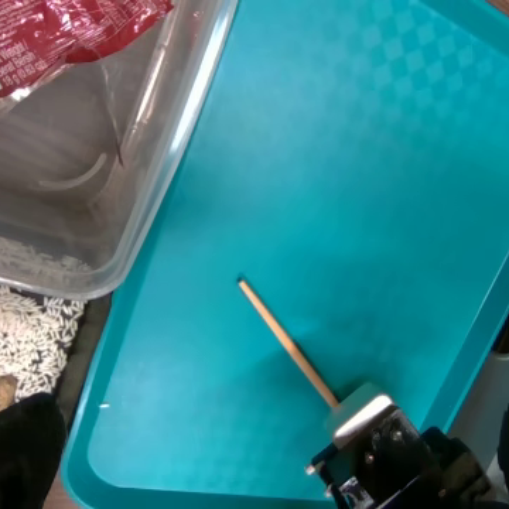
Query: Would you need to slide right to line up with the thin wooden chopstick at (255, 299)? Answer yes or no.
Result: No
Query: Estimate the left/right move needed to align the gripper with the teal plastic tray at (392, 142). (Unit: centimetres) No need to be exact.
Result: My estimate is 8 cm right.
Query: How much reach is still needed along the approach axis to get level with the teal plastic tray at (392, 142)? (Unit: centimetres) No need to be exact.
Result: About 25 cm.
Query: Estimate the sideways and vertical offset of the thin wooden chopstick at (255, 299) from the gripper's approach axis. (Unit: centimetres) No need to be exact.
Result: It's 2 cm left and 9 cm down in the gripper's frame.
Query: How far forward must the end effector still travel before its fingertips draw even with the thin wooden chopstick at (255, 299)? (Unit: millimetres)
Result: About 200 mm.
